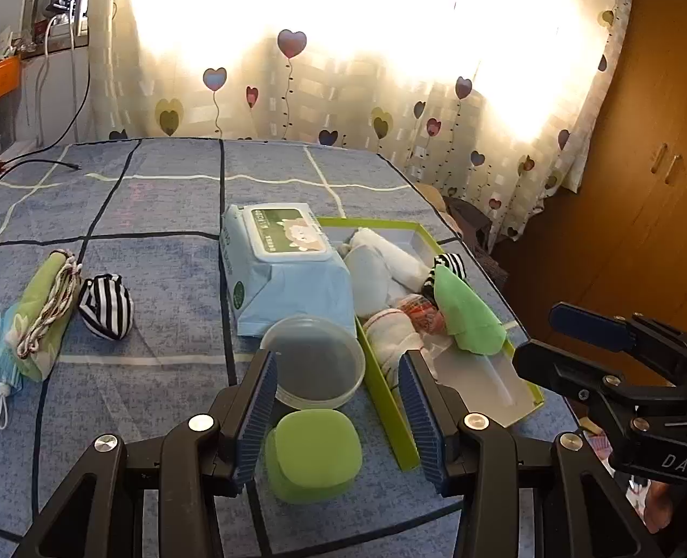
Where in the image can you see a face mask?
(2, 371)

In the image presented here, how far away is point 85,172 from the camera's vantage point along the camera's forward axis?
15.16 inches

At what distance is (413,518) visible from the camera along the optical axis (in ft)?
0.616

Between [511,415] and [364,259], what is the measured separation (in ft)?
0.699

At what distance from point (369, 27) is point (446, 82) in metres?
0.258

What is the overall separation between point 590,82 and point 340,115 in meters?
0.735

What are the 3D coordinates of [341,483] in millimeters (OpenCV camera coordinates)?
(-1, 109, 153)

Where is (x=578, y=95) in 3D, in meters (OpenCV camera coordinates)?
(0.673, -0.514, 0.657)

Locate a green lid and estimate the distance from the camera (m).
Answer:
(313,454), 0.160 m

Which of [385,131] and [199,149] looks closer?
[199,149]

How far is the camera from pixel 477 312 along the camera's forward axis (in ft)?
1.030

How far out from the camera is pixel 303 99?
2.094 ft

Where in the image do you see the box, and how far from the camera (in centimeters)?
(386, 392), 23.5 centimeters

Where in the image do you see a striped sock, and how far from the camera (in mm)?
(106, 306), 223 mm

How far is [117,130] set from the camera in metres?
0.473

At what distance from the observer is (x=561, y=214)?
887mm

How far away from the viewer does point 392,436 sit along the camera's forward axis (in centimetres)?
22.8

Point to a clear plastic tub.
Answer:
[313, 360]

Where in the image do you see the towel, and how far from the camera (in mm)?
(394, 335), 259 mm

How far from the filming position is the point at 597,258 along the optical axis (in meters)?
0.788

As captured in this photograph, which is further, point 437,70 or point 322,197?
point 437,70

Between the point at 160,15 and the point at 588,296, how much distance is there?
1.289 meters
